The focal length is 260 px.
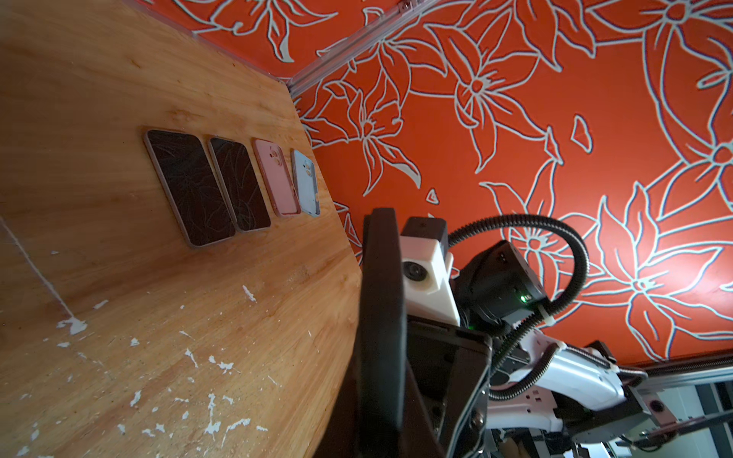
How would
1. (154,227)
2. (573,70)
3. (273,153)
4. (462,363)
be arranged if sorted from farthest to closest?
(573,70) → (273,153) → (154,227) → (462,363)

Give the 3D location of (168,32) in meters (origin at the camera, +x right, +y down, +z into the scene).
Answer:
(-0.319, -0.274, 0.400)

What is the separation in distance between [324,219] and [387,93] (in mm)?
371

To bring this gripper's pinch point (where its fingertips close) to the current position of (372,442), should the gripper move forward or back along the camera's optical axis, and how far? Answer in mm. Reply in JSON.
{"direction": "back", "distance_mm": 33}

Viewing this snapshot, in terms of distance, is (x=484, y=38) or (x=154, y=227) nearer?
(x=154, y=227)

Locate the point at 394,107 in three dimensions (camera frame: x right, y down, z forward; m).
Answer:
(0.062, -0.294, 0.714)

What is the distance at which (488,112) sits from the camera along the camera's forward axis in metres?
0.652

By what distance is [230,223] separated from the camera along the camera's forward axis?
14.81 inches

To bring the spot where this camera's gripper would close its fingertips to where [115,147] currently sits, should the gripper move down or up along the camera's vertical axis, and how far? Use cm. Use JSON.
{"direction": "up", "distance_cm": 12.5}

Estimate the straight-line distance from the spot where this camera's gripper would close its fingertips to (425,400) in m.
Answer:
0.097

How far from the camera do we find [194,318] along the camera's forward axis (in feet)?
0.970

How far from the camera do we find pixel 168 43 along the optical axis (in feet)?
1.289

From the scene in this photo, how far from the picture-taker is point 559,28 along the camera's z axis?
1.923 feet

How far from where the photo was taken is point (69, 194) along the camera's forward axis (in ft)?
0.772

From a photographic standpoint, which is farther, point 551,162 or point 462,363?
point 551,162

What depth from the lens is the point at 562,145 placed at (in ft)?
2.033

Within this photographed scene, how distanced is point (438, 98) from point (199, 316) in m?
0.671

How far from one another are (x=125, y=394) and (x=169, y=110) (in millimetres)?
321

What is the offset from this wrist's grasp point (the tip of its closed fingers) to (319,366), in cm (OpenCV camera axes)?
(-9.3, 18.9, 35.7)

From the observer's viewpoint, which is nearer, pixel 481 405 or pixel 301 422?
pixel 481 405

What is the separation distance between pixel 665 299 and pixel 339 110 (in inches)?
37.19

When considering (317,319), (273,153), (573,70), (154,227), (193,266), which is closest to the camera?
(154,227)

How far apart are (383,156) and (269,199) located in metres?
0.372

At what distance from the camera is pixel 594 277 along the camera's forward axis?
0.648 metres

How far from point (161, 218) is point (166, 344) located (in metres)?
0.131

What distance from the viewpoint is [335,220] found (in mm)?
701

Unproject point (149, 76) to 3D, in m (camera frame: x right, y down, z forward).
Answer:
(-0.301, -0.181, 0.347)
